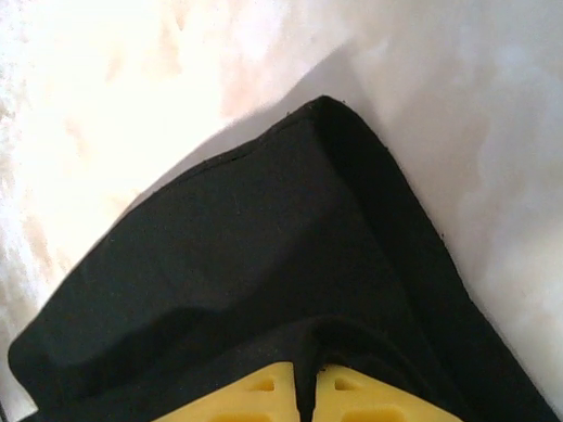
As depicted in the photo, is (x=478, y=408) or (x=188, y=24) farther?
(x=188, y=24)

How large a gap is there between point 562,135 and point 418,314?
0.210 feet

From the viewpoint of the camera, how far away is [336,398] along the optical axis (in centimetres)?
7.3

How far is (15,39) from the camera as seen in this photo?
11.50 inches

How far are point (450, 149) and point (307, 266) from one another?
0.213 feet

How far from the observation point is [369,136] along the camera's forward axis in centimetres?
13.4

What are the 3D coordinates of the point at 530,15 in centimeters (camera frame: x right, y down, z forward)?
(6.1, -4.8, 10.2)

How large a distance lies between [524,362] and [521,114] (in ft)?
0.223

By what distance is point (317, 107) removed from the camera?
0.144 m

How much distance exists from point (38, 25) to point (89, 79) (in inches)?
2.61

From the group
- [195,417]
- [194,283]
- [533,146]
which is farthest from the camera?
[194,283]

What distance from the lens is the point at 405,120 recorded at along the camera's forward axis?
0.127 metres

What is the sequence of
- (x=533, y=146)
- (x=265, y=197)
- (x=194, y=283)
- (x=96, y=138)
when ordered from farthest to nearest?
(x=96, y=138)
(x=194, y=283)
(x=265, y=197)
(x=533, y=146)

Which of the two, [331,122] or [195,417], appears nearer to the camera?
[195,417]

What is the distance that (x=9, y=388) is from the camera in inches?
17.53

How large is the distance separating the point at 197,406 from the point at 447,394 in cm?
8.6

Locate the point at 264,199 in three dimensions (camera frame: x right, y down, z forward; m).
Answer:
(-0.007, -0.005, 0.165)

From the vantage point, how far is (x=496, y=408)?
0.119 meters

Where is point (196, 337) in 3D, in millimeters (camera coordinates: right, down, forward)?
(-41, 62, 207)

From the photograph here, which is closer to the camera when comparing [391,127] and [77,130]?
[391,127]

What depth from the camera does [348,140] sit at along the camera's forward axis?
0.458ft

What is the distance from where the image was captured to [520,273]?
112 mm

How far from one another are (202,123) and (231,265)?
0.062m
